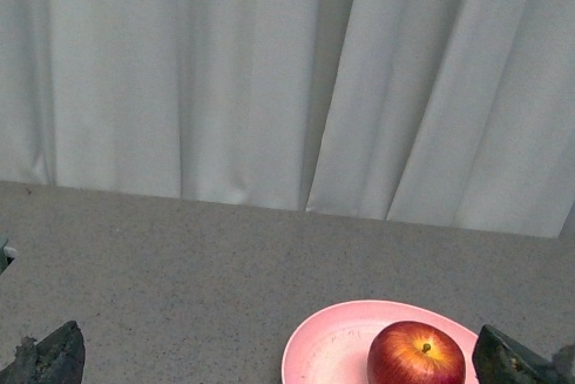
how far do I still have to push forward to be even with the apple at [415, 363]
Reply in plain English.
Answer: The apple at [415, 363] lies ahead of the gripper tips, along the gripper axis, by 0.205 m.
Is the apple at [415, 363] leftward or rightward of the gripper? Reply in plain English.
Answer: The apple at [415, 363] lies to the gripper's right.
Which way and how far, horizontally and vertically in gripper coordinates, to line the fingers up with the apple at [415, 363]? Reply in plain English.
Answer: To center the apple at [415, 363] on the tool axis, the gripper moves 0.140 m right and 0.201 m down.
